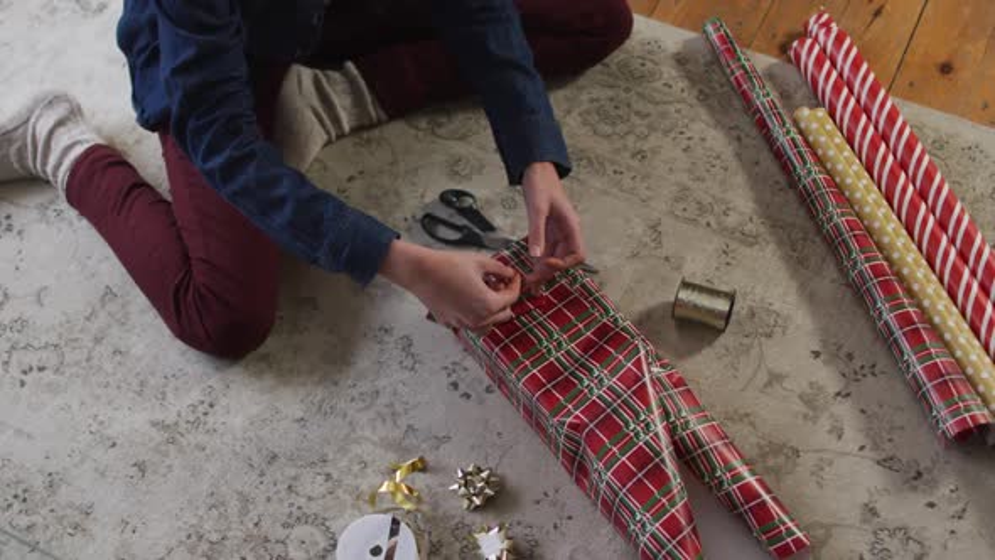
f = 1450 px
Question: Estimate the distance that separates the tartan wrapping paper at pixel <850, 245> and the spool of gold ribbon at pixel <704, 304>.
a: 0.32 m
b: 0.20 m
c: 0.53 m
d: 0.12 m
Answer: b

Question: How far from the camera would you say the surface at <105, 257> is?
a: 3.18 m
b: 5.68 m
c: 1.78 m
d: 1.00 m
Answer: c

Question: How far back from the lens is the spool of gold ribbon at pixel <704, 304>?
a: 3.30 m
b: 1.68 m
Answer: b

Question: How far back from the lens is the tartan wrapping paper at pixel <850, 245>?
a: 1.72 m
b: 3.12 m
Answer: a

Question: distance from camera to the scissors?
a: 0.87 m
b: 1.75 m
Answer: b

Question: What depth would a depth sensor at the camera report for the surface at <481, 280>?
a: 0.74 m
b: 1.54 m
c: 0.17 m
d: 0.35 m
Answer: b

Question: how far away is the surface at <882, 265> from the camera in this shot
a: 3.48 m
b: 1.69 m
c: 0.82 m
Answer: b

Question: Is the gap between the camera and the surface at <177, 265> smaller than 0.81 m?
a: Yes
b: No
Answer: b

